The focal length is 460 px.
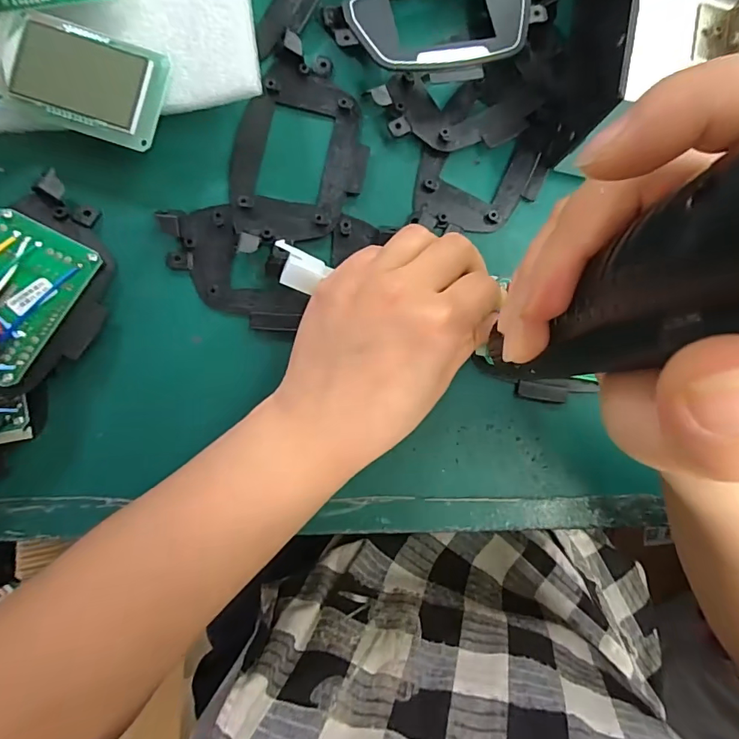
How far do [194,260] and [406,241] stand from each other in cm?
11.9

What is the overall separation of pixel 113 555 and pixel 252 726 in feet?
0.328

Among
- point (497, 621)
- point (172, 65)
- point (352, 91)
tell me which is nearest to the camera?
point (172, 65)

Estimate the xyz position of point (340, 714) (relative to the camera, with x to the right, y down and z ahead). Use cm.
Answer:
(-1.3, 16.5, 23.5)

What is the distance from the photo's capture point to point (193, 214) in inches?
9.84

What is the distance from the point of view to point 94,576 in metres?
0.227

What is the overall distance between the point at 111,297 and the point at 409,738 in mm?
261

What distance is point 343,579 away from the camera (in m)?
0.322

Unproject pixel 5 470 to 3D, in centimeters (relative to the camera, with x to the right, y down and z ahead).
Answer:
(-18.1, 5.0, 25.2)

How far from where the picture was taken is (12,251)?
9.32 inches

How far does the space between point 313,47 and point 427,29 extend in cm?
6.7

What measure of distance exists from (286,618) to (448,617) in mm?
101

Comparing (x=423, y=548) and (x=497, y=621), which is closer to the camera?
(x=497, y=621)

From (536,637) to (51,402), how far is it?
0.307m

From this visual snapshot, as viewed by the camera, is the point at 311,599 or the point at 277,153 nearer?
the point at 277,153

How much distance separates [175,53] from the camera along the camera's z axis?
23.2 cm

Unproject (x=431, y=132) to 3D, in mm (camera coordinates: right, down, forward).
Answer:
(36, -134, 252)

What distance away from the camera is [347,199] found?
0.843 ft

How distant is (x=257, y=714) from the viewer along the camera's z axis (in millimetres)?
231

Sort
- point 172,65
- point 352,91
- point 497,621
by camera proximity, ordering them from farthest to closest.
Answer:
point 497,621 → point 352,91 → point 172,65

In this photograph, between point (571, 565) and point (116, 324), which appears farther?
point (571, 565)

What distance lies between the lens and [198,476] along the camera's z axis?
22.3 cm

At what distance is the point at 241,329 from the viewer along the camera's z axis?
10.25 inches
